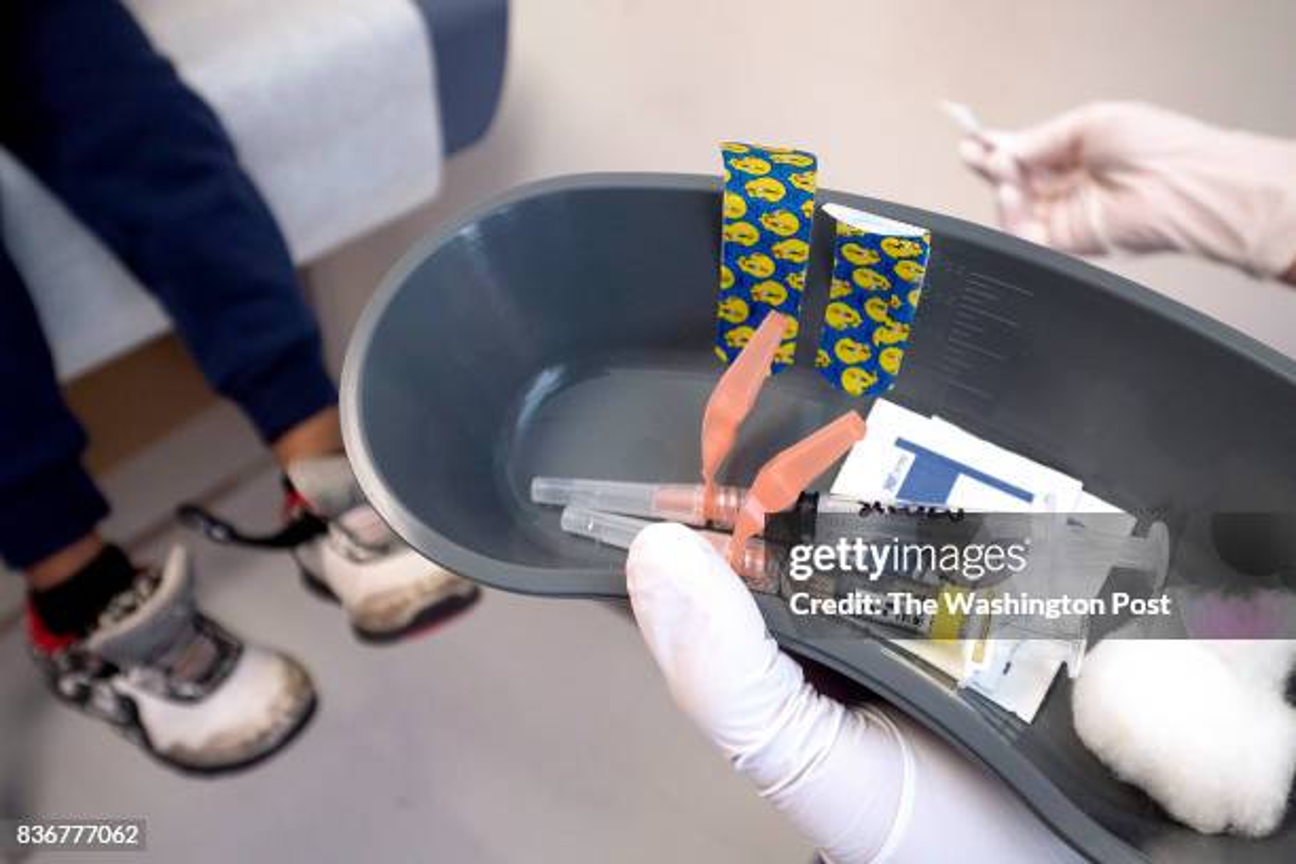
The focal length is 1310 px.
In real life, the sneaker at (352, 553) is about 18.3 centimetres long.
